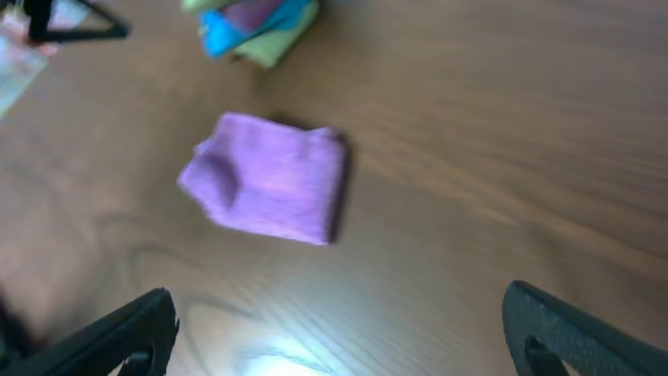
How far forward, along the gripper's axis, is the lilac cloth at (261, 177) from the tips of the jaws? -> 23.7 centimeters
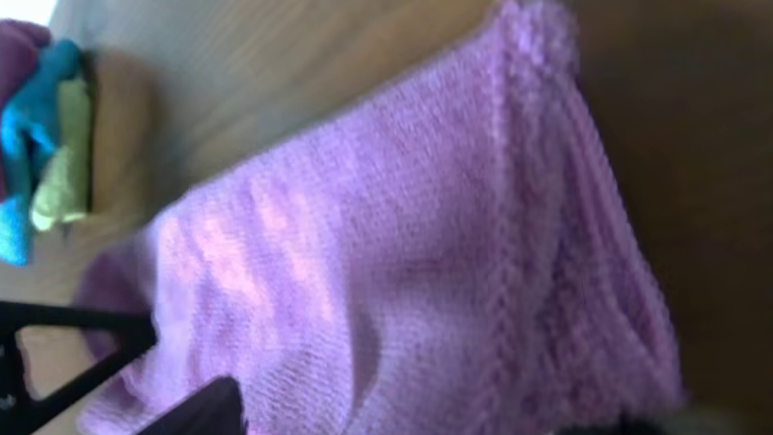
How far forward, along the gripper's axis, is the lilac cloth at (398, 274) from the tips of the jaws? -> 3.5 centimeters
